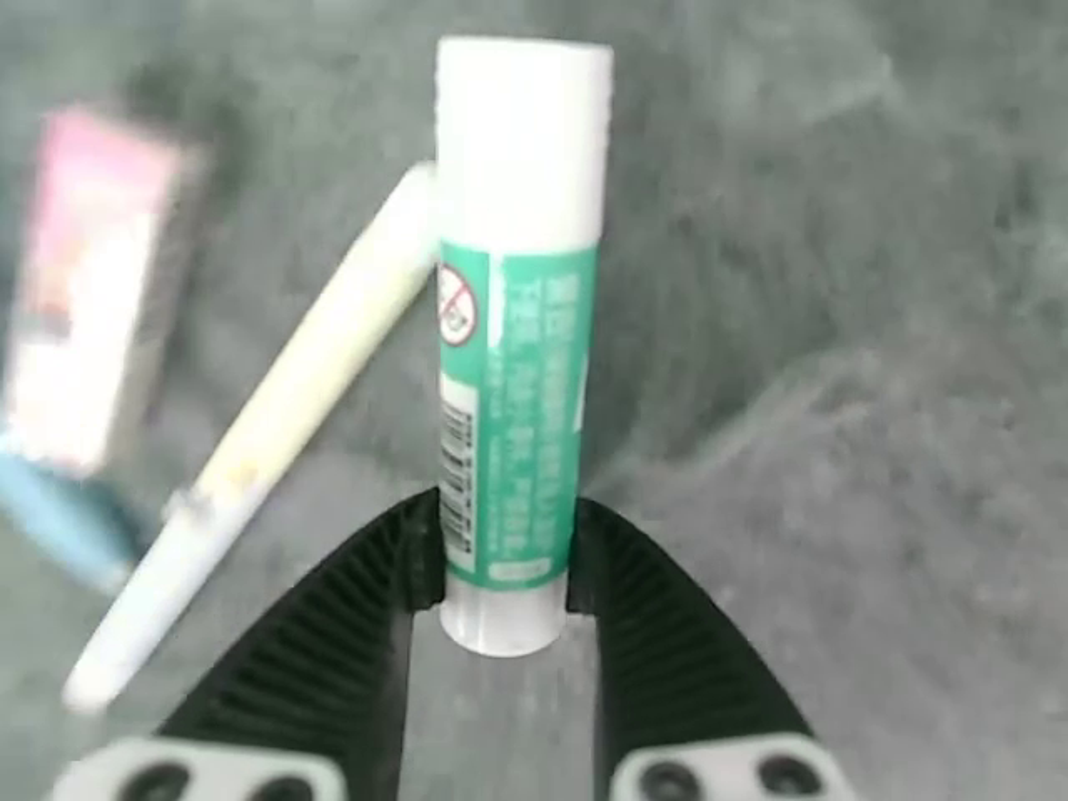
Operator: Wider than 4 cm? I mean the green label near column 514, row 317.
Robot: no
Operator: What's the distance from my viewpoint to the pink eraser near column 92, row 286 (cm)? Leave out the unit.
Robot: 11.4
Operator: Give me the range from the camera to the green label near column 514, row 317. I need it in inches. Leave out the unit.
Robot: 3.7
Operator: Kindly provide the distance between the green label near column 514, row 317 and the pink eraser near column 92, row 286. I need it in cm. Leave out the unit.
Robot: 6.8
